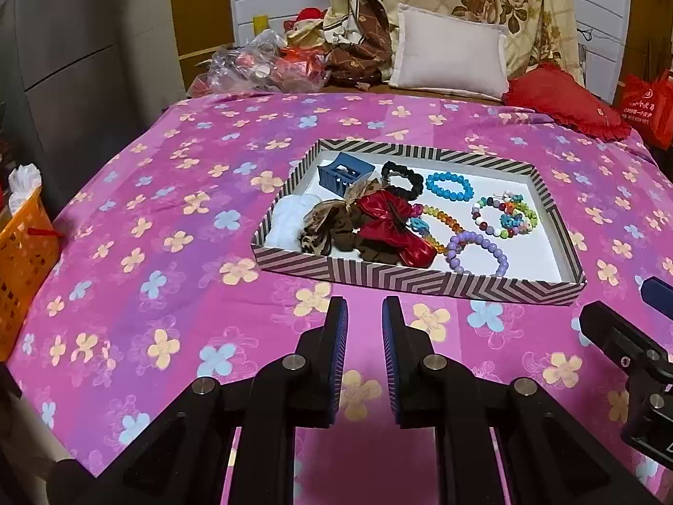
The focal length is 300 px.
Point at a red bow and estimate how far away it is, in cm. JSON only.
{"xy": [388, 211], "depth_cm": 31.1}
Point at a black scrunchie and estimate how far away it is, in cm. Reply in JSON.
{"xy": [391, 170], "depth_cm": 40.3}
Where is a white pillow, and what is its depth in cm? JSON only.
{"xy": [444, 52], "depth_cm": 84.0}
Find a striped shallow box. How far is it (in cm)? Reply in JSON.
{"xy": [318, 267], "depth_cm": 26.6}
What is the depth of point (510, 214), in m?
0.35
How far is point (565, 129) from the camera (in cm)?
62.1
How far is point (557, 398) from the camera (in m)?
0.18
